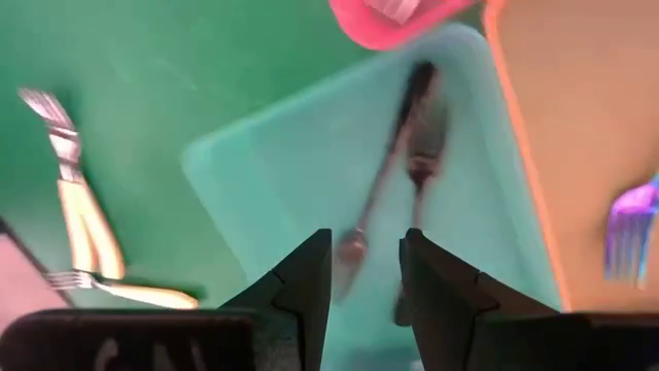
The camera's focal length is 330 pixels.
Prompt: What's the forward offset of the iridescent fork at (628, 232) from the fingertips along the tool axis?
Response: 10.6 centimeters

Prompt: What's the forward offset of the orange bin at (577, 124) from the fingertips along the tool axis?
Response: 11.6 centimeters

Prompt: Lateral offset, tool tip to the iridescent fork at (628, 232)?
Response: right 19.1 centimeters

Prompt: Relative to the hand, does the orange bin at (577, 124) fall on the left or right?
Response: right

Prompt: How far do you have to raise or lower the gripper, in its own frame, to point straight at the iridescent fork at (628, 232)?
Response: down 5.3 centimeters

